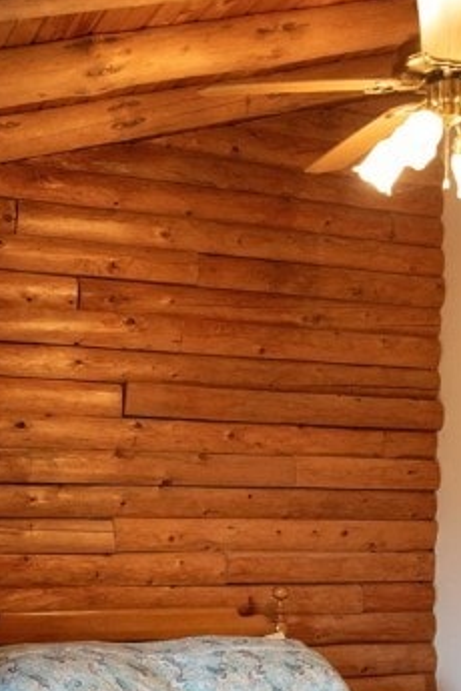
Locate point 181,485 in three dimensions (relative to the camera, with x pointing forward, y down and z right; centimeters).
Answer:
(475, 63, -22)

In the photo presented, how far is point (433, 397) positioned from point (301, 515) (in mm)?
954

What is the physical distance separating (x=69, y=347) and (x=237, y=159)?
3.97 ft

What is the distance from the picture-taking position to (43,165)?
15.1 ft

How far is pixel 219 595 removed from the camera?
4.77 meters

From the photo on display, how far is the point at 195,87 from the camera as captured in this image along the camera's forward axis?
13.0 feet

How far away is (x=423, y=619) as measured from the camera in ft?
17.3

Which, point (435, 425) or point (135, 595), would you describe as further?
point (435, 425)

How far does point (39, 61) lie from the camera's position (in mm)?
3346

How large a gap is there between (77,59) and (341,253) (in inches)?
85.1

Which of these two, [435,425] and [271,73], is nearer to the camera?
[271,73]

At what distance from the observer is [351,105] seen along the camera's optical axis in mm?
5329

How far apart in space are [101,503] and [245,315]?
112 cm

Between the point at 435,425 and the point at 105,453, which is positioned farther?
the point at 435,425

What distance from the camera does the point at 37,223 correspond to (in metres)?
4.56

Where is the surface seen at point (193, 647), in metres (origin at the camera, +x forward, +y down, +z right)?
(4.23, 1.23, -0.15)

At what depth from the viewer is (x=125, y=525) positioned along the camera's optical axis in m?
4.60

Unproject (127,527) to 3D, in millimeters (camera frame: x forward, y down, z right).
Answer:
(4608, 800, -452)

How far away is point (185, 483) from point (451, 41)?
2.60m

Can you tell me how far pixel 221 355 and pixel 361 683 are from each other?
1.74 m

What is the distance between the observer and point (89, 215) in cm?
467
